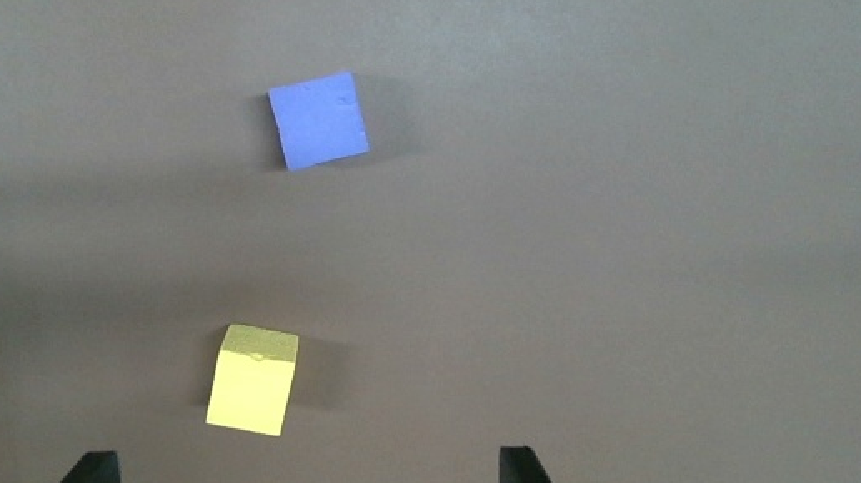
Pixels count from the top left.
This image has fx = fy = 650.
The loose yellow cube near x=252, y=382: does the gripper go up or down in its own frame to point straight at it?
Down.

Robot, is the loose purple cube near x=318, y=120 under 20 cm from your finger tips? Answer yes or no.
No.

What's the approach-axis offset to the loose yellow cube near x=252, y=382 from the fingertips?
0.318 m.

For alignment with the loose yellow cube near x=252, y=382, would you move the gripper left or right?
Left.

